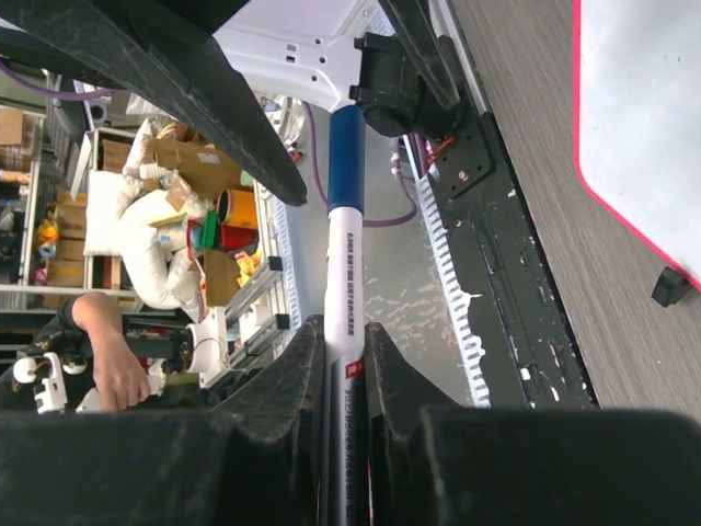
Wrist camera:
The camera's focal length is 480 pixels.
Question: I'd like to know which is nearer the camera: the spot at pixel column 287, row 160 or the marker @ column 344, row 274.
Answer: the marker @ column 344, row 274

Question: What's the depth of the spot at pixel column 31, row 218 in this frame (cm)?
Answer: Roughly 320.4 centimetres.

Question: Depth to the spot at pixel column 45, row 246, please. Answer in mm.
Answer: 3226 millimetres, roughly.

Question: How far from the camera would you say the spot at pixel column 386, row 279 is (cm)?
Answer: 63.4 centimetres or so.

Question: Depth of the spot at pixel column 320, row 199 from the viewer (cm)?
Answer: That's 80.1 centimetres.

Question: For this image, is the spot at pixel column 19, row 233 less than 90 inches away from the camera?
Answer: no

